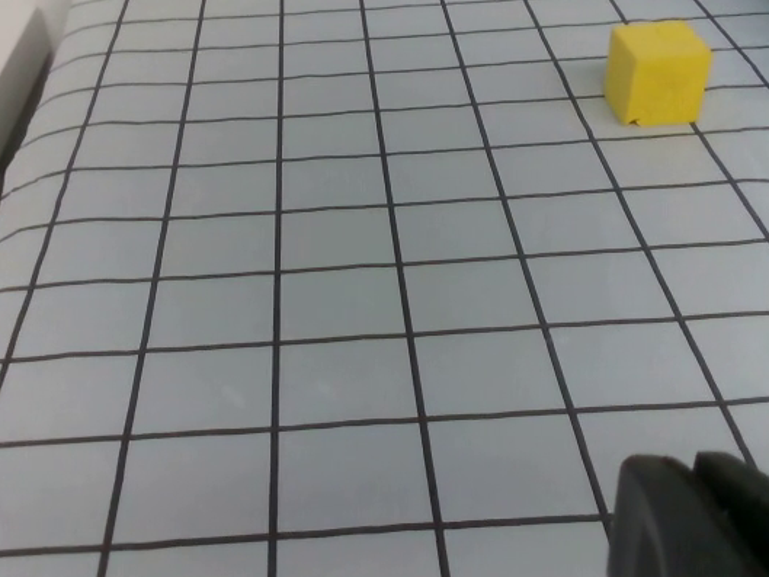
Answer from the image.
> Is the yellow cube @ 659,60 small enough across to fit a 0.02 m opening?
no
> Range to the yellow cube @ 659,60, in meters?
0.430 m
